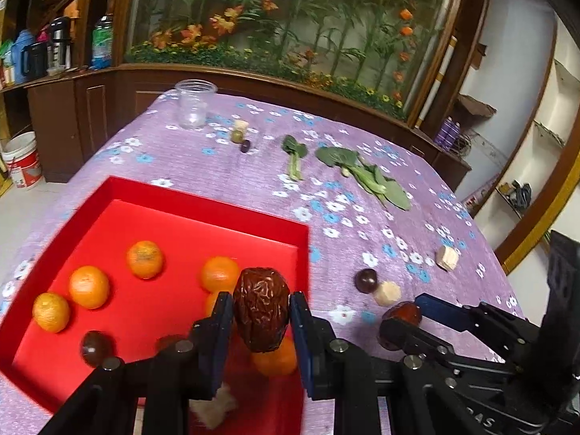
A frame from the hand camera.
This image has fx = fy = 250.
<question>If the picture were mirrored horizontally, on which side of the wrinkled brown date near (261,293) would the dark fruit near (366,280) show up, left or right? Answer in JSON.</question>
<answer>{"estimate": "left"}</answer>
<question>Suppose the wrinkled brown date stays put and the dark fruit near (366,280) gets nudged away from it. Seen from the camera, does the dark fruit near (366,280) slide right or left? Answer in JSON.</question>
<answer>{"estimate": "right"}</answer>
